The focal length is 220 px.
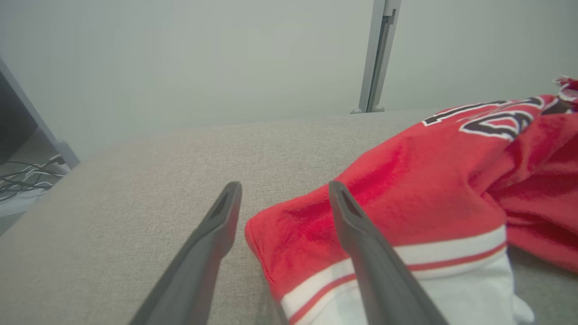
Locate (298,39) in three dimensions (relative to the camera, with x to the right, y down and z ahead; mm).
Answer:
(24, -311, 580)

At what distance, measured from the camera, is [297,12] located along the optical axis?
0.54 metres

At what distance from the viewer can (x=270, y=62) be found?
60.6 cm

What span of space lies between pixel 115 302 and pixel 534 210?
0.29 meters

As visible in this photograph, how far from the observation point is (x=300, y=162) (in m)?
0.27

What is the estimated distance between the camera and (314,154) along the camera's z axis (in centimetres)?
28.2

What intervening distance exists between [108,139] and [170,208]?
0.66 metres

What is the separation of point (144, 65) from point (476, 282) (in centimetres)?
73.0

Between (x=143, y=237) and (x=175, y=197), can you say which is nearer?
(x=143, y=237)

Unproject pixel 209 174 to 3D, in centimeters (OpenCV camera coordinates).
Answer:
(-9.3, 1.9, 26.1)

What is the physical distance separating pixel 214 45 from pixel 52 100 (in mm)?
486

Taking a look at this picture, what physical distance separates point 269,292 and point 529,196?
0.18m

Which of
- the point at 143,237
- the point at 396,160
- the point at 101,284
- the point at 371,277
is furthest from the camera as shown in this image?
the point at 143,237

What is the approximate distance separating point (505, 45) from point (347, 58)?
0.49 m

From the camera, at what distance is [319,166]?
25.8 cm

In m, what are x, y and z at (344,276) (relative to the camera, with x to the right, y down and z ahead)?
(0.032, 0.068, 0.129)

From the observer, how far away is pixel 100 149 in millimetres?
360

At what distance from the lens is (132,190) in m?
0.26

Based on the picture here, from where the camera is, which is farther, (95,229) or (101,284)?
(95,229)

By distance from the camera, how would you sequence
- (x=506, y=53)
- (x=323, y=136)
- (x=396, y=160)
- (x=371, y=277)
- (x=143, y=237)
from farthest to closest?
(x=506, y=53) > (x=323, y=136) > (x=143, y=237) > (x=396, y=160) > (x=371, y=277)

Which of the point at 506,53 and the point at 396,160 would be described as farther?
the point at 506,53

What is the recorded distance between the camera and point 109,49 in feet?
1.76

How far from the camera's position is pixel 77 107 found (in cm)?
61.2
